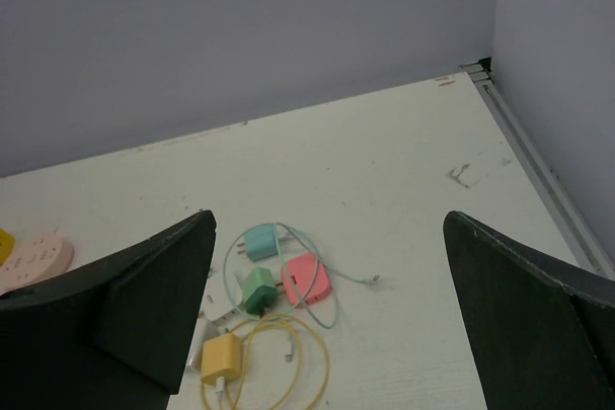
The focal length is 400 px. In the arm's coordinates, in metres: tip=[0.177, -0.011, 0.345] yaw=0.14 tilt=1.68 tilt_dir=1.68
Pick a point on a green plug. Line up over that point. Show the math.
Green plug: at (252, 290)
Spot straight below the gripper: below the image
Offset right in the image ≈ -0.169 m
Offset up in the image ≈ 0.160 m
Image right, in the arm's axes = (cos(yaw), sin(yaw)) = (cos(0.14), sin(0.14)) = (0.990, 0.140)
Image up, in the arm's axes = (-sin(yaw), cos(yaw)) = (-0.140, 0.990)
Move = offset right * image right + offset up * image up = -0.169 * (0.990, 0.140) + 0.160 * (-0.140, 0.990) = (-0.190, 0.135) m
Goal = tip + move = (0.177, -0.011) + (-0.190, 0.135) = (-0.013, 0.124) m
Length of the move = sqrt((-0.190)^2 + 0.135^2) = 0.233 m
Lined up before the move (within 0.02 m)? 0.233 >= 0.02, so no
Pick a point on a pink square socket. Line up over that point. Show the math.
Pink square socket: at (305, 280)
Spot straight below the gripper: below the image
Offset right in the image ≈ -0.108 m
Offset up in the image ≈ 0.176 m
Image right, in the arm's axes = (cos(yaw), sin(yaw)) = (cos(0.14), sin(0.14)) = (0.990, 0.140)
Image up, in the arm's axes = (-sin(yaw), cos(yaw)) = (-0.140, 0.990)
Move = offset right * image right + offset up * image up = -0.108 * (0.990, 0.140) + 0.176 * (-0.140, 0.990) = (-0.132, 0.159) m
Goal = tip + move = (0.177, -0.011) + (-0.132, 0.159) = (0.045, 0.148) m
Length of the move = sqrt((-0.132)^2 + 0.159^2) = 0.207 m
Lined up before the move (within 0.02 m)? 0.207 >= 0.02, so no
